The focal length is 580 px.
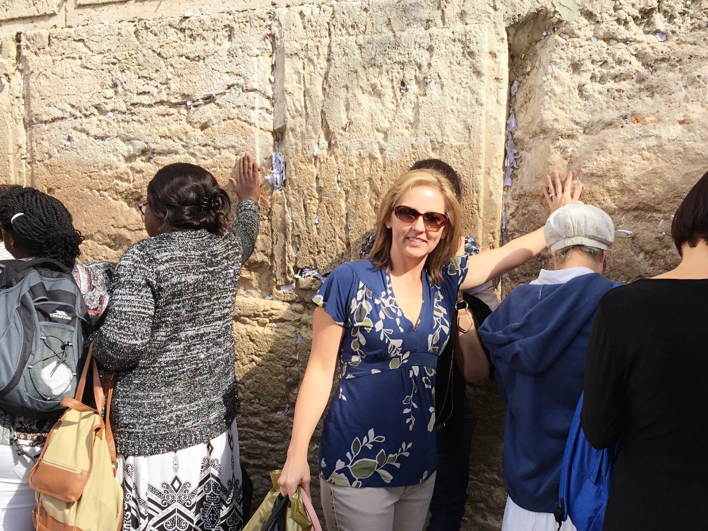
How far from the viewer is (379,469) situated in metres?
1.94

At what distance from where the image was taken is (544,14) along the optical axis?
8.43 ft

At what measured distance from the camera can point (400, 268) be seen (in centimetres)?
206

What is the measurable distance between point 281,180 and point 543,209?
128cm

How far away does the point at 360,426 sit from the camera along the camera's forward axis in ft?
6.39

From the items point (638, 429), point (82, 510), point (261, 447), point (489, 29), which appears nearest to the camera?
point (638, 429)

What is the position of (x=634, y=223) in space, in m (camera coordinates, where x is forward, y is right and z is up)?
(2.50, 1.20, 0.18)

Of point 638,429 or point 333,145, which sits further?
point 333,145

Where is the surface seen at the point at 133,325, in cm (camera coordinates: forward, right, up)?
(195, -73, -20)

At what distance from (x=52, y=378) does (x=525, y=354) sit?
1.59 m

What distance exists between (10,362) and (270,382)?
1334 mm

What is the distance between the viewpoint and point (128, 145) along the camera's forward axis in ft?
10.5

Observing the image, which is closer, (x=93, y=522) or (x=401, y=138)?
(x=93, y=522)

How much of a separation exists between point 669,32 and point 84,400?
2783mm

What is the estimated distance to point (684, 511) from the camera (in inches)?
53.6

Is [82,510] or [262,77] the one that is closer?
[82,510]

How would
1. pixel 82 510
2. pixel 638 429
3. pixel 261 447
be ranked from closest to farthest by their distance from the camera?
pixel 638 429 → pixel 82 510 → pixel 261 447

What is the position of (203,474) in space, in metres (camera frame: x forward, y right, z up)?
(2.15, -0.55, -0.76)

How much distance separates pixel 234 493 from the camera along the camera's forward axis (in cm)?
227

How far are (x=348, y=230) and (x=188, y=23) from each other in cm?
138

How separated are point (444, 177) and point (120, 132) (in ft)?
6.33

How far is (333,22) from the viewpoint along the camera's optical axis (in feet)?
9.26

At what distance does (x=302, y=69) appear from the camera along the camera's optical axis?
9.48 ft
